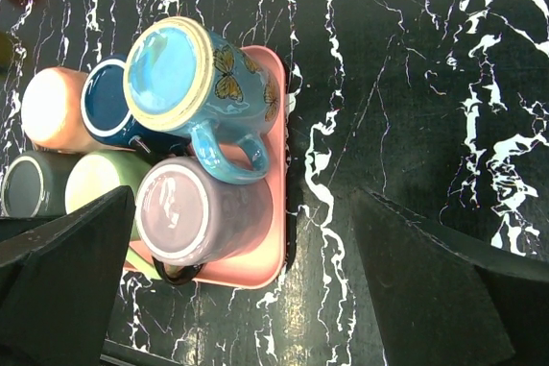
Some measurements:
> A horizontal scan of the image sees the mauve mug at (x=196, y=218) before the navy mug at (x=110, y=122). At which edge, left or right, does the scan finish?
left
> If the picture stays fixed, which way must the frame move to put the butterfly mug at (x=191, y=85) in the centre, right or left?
left
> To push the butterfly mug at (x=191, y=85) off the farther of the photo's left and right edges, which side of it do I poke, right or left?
left
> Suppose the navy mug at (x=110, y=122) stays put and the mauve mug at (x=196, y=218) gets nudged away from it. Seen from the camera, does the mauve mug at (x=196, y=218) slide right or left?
right
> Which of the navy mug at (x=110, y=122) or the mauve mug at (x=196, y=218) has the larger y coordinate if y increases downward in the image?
the mauve mug
